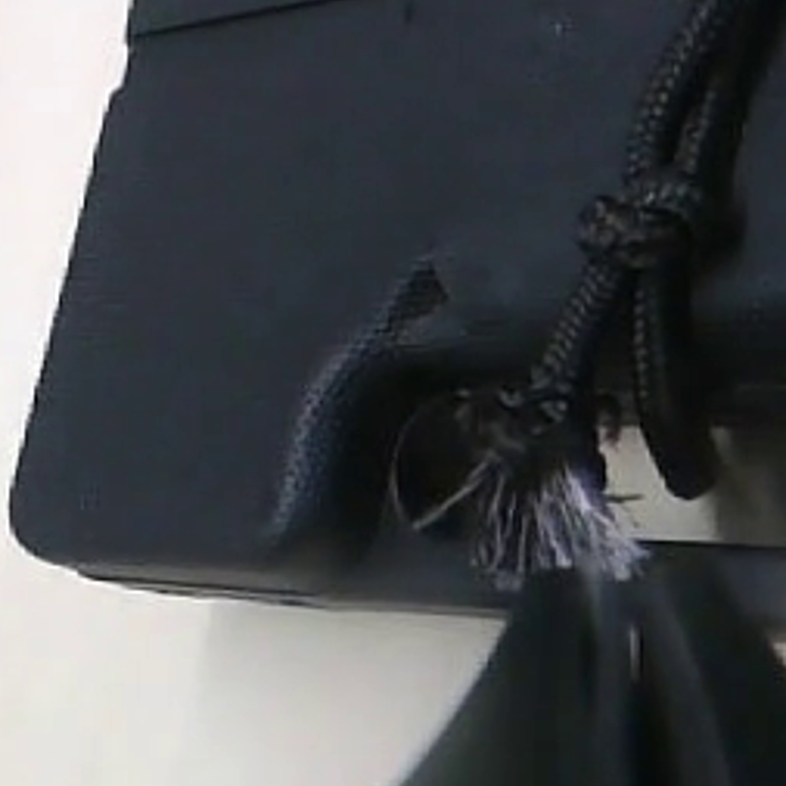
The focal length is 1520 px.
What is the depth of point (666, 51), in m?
0.234
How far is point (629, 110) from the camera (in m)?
0.245
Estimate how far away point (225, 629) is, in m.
0.355
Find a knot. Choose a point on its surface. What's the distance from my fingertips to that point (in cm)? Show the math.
Where the fingertips would meet: pixel (639, 748), depth ≈ 12.0 cm
Knot: pixel (641, 225), depth ≈ 22.1 cm
Forward = object depth - fingertip depth = 22.1 - 12.0 = 10.1 cm
Right of the fingertips ≈ 0.2 cm
Down from the fingertips ≈ -4.9 cm
Straight-line distance = sqrt(forward^2 + right^2 + down^2) = sqrt(10.1^2 + 0.2^2 + (-4.9)^2) = 11.2 cm
